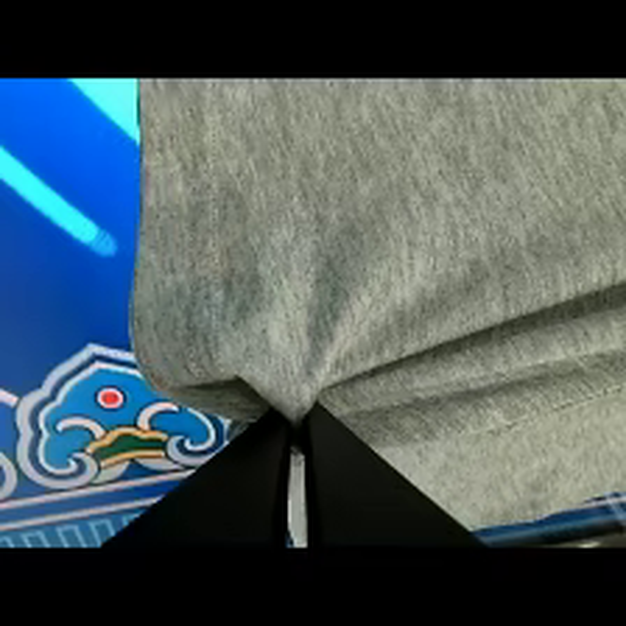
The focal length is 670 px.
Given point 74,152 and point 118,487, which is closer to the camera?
point 74,152

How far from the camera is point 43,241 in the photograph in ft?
0.808

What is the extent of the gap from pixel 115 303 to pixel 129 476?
0.097 meters

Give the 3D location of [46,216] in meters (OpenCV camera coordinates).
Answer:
(-0.088, -0.039, 0.241)

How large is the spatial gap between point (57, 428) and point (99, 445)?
0.020 m

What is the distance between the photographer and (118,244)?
25.0 cm

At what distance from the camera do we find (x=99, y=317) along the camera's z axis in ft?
0.884

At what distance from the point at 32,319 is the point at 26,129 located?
0.077 meters

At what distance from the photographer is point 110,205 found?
241 millimetres

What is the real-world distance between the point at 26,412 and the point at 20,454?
2.6 centimetres

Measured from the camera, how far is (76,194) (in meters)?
0.237

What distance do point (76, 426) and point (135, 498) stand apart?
2.08 inches

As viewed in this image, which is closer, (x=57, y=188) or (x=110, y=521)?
(x=57, y=188)

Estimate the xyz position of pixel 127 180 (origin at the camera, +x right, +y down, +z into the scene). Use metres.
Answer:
(-0.058, -0.051, 0.236)

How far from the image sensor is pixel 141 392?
29.1cm

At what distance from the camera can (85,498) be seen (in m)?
0.323

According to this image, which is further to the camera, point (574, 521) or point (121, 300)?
point (574, 521)

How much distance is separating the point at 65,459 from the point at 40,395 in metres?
0.039

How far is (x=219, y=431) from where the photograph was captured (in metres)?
0.309

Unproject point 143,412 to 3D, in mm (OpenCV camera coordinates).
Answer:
(-65, 39, 297)

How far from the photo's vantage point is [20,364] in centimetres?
27.7
